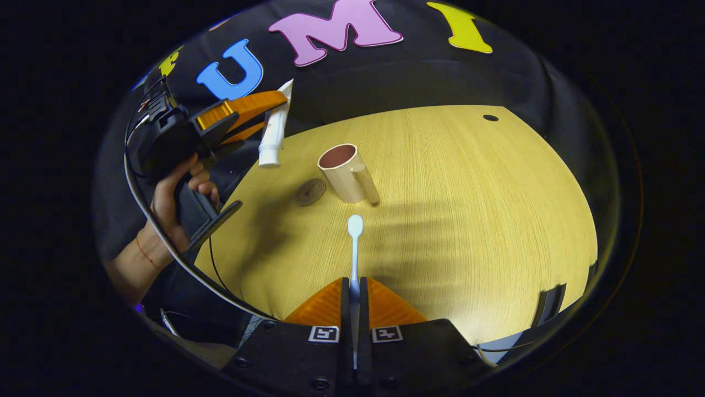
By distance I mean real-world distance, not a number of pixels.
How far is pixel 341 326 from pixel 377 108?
2.256 ft

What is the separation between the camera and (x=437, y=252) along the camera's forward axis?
0.226 m

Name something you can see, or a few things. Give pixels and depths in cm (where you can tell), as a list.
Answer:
- toothpaste tube (274, 132)
- beige cup (342, 171): 28.6 cm
- white toothbrush (354, 242): 15.6 cm
- cable (172, 248)
- wooden desktop (468, 193): 26.1 cm
- round brown coaster (309, 191): 42.4 cm

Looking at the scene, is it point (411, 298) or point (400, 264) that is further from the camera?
point (400, 264)

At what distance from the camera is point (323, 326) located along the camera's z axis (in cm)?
6.9

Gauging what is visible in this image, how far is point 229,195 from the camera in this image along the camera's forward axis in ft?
2.984

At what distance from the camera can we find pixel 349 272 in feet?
0.842

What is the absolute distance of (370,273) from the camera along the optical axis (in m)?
0.244

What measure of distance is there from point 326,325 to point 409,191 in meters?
0.287

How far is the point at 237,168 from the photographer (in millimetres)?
856

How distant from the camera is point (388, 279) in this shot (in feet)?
0.749

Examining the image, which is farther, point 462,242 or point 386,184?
point 386,184

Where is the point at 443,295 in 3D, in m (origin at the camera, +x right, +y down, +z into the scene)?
(0.119, 0.135, 0.182)

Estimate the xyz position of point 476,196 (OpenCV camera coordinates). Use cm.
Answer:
(21.1, -1.6, 25.2)

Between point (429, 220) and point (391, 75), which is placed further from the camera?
point (391, 75)

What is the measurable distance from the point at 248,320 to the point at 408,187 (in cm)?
143.5

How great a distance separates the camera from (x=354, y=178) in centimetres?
30.0

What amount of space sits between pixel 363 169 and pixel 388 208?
0.326 ft
